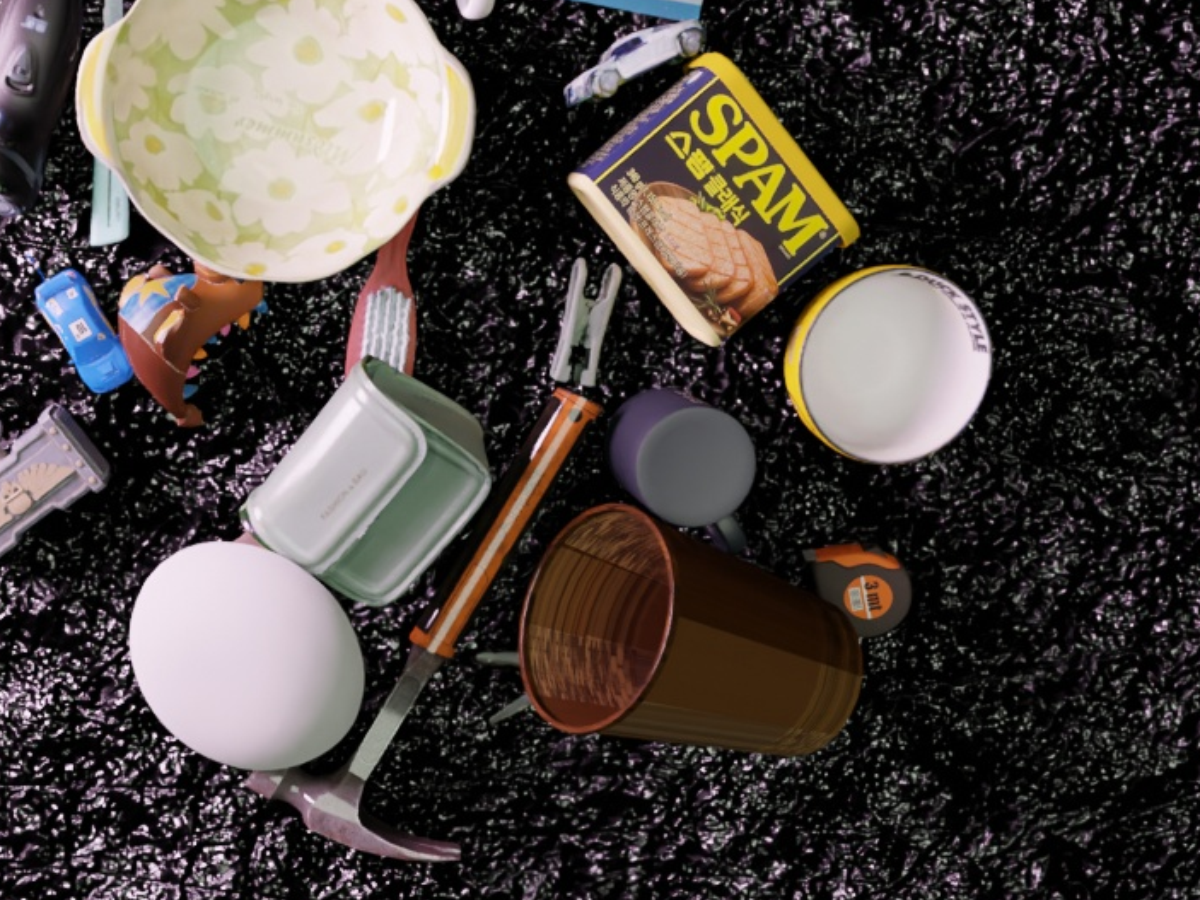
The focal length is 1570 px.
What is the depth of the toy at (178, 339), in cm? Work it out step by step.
Edges: (251, 280), (180, 426)
Physical size ≈ 9.5 cm
Size in pixels = √((251 - 180)² + (426 - 280)²) = 162 px
Distance from the camera = focal length · physical size / size in pixels = 1570 · 9.5 / 162 = 92.1 cm
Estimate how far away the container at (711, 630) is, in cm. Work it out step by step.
Edges: (518, 638), (859, 638)
Physical size ≈ 20.1 cm
Size in pixels = 859 - 518 = 341 px
Distance from the camera = focal length · physical size / size in pixels = 1570 · 20.1 / 341 = 92.5 cm
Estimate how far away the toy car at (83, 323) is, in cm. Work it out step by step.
Edges: (53, 275), (115, 390)
Physical size ≈ 7.5 cm
Size in pixels = √((115 - 53)² + (390 - 275)²) = 131 px
Distance from the camera = focal length · physical size / size in pixels = 1570 · 7.5 / 131 = 89.9 cm
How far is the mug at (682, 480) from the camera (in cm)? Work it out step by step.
Edges: (612, 427), (750, 492)
Physical size ≈ 9.1 cm
Size in pixels = √((750 - 612)² + (492 - 427)²) = 153 px
Distance from the camera = focal length · physical size / size in pixels = 1570 · 9.1 / 153 = 93.4 cm
